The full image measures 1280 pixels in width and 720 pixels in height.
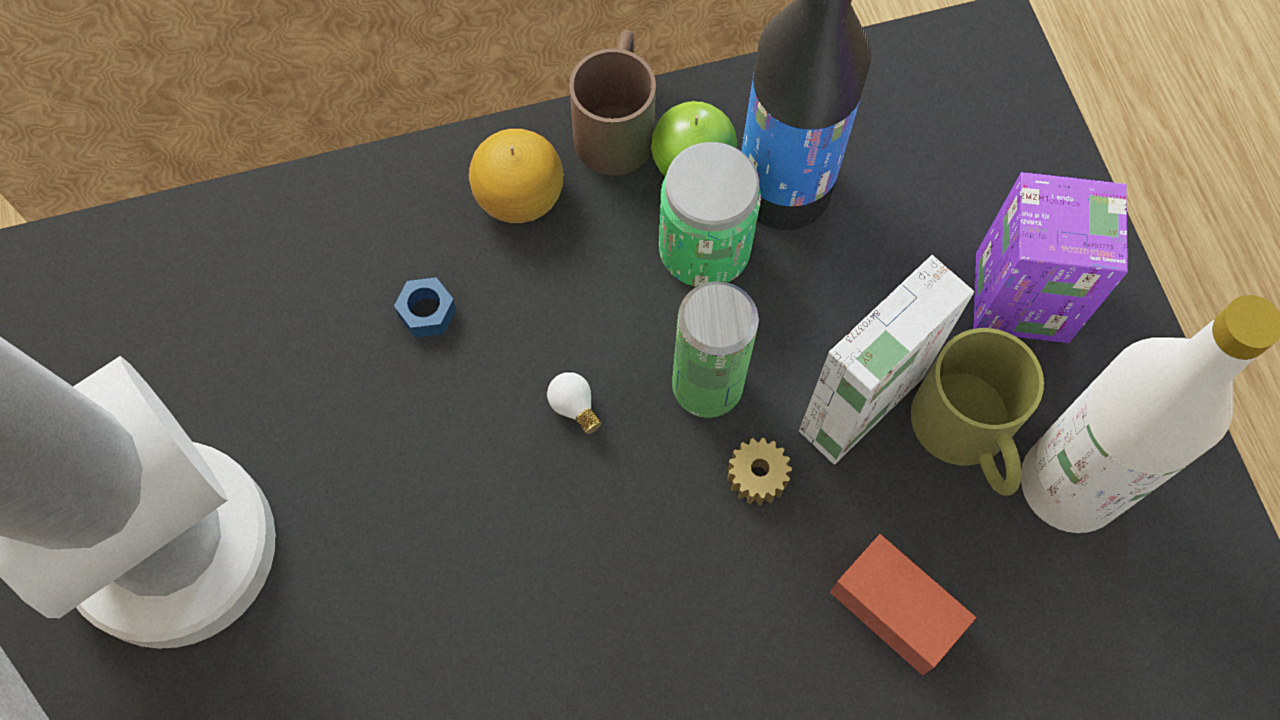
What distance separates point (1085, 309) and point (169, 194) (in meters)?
0.708

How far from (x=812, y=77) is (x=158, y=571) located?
0.529 metres

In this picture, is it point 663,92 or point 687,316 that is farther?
point 663,92

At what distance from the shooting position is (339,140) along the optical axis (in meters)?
1.633

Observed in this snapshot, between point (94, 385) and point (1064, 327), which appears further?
point (1064, 327)

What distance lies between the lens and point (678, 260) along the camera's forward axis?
0.986 m

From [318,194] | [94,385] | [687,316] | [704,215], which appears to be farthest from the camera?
[318,194]

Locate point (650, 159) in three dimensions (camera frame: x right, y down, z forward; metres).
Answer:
(0.008, -0.162, 1.061)

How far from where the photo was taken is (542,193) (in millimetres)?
993

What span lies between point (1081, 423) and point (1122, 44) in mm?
1414

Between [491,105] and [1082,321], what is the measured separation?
2.972ft

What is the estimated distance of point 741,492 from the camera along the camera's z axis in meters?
0.942

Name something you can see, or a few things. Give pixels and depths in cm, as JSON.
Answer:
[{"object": "can", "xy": [713, 348], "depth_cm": 85.8}, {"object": "bulb", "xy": [573, 400], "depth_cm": 95.5}]

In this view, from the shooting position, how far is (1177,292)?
6.240 ft

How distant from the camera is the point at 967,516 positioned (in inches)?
37.59

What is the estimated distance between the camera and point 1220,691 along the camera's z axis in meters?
0.911

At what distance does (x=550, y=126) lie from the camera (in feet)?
3.514

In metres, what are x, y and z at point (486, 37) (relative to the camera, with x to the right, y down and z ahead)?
(-0.178, -0.373, 1.524)
